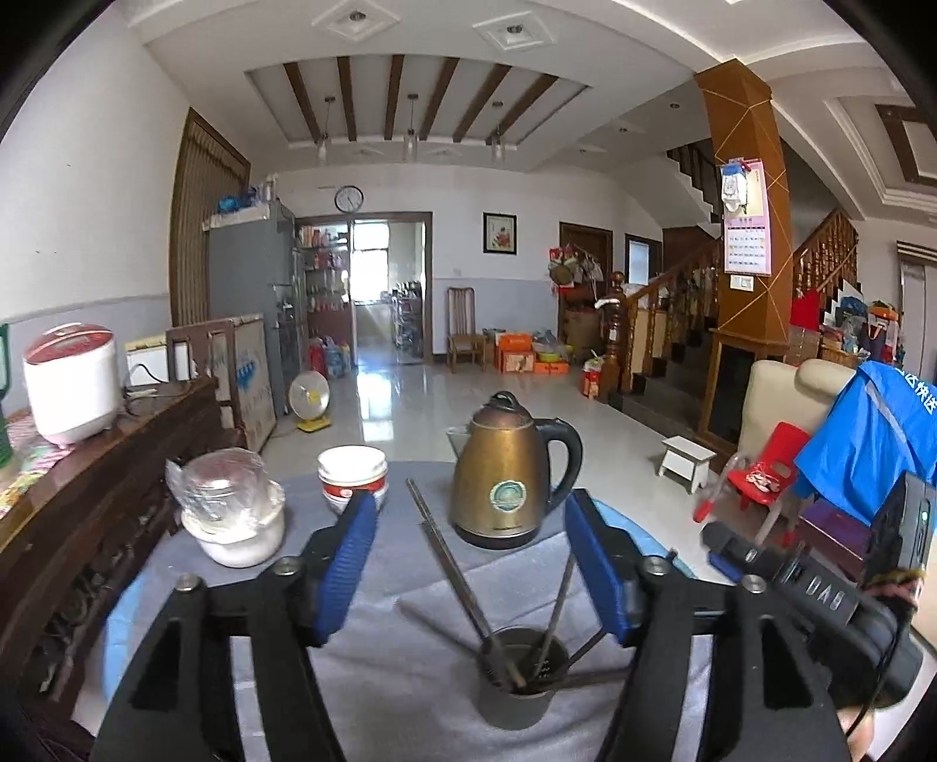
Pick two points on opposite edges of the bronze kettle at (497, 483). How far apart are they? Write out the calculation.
Physical span ≈ 22.2 cm
Opposite edges: (467, 541), (534, 417)
Apparent span = sqrt((534 - 467)^2 + (541 - 417)^2) = 141 px
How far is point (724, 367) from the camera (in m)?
1.83
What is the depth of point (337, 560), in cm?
8.4
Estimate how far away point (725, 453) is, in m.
1.74
